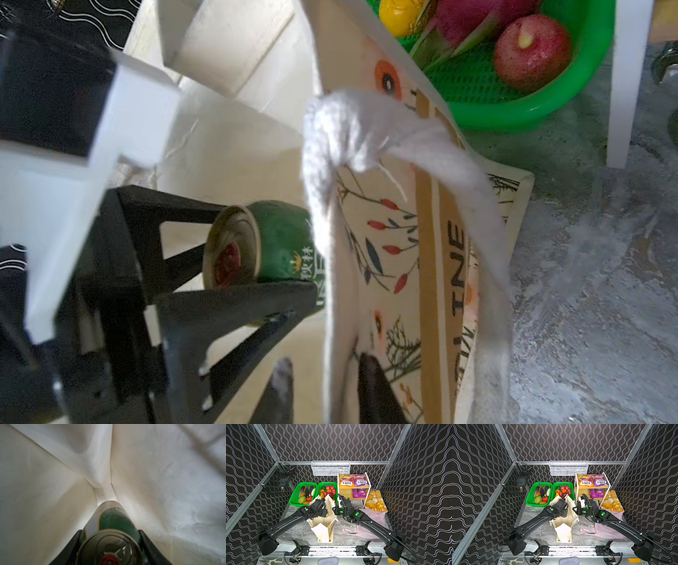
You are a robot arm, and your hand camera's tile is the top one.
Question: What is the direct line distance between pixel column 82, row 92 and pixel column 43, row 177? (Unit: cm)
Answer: 2.8 cm

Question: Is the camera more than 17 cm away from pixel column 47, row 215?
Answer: no

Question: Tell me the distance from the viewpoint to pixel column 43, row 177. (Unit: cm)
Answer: 9.7 cm

